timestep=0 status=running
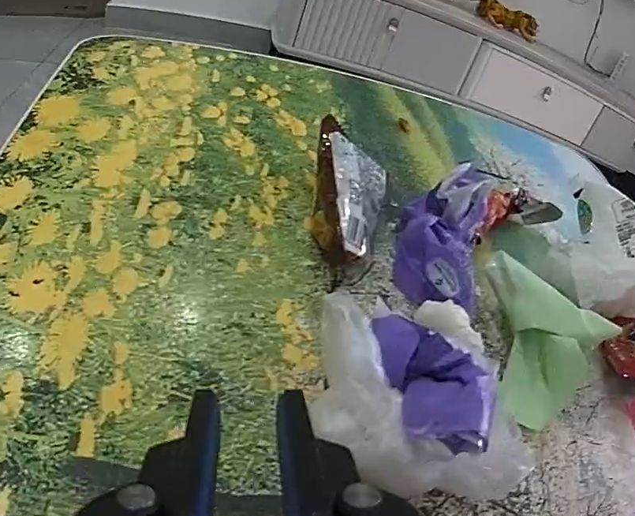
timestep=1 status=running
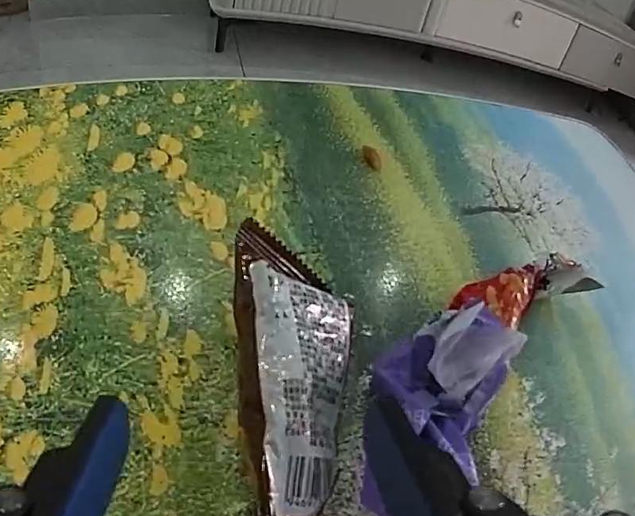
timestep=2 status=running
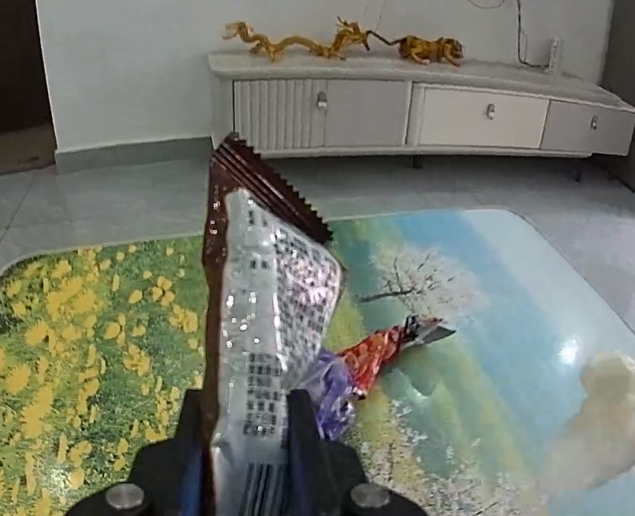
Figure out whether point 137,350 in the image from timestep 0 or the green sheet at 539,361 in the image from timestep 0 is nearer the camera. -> point 137,350 in the image from timestep 0
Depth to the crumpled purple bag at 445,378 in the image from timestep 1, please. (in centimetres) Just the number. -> 14.9
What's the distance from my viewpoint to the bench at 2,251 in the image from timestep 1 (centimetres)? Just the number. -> 18.9
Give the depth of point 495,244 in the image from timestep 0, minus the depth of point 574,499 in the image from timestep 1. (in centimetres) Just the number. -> 14.7
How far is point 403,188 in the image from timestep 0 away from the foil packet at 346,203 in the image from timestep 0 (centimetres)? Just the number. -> 10.2
